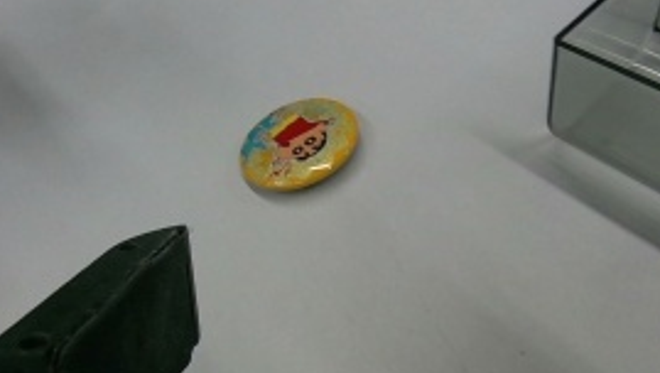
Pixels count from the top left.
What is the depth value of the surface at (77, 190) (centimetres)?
Its depth is about 21.2 cm.
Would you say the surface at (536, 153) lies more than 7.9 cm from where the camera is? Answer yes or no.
yes
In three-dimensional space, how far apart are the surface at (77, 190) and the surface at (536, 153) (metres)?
About 0.168 m apart.
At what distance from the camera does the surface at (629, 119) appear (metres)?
Around 0.133 m.
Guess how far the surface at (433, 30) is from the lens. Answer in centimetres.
21.9 cm.
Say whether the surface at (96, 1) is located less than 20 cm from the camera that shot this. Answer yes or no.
no
